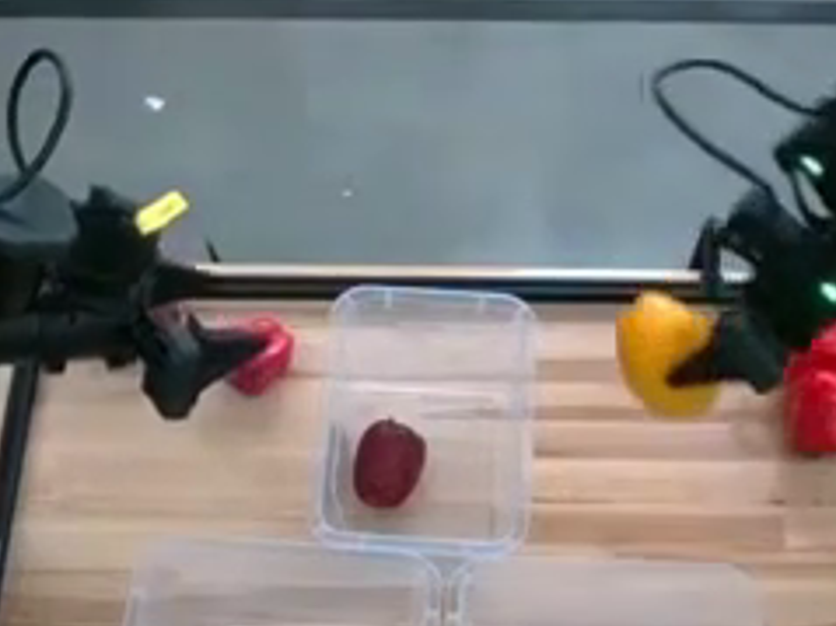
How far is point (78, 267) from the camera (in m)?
0.72
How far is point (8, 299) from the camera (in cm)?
65.7
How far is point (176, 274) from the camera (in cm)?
81.8
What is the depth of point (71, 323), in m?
0.71
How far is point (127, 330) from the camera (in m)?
0.74
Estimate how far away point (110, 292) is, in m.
0.71
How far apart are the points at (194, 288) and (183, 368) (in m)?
0.15
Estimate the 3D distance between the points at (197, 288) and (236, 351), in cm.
9.4
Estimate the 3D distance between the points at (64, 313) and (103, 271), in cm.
3.7
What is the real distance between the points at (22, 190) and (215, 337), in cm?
15.6
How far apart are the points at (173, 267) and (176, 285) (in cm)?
1.5
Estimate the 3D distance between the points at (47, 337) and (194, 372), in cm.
9.7
